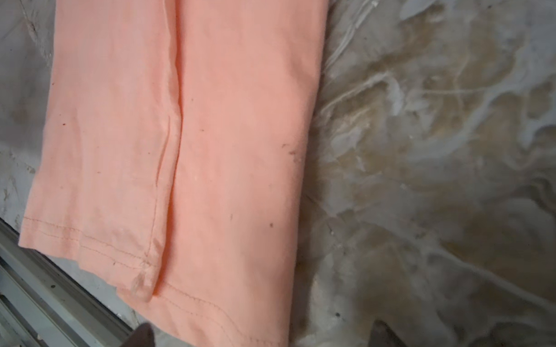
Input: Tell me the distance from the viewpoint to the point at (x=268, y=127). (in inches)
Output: 5.1 inches from the camera.
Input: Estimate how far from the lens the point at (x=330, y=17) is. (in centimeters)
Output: Around 13.1 centimeters.
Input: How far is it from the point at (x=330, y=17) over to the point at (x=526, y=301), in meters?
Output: Close to 0.117 meters.
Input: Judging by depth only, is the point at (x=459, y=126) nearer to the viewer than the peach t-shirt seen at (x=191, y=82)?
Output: yes
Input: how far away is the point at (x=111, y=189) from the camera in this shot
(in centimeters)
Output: Close to 19.1 centimeters.
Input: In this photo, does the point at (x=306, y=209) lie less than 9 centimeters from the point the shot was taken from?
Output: no
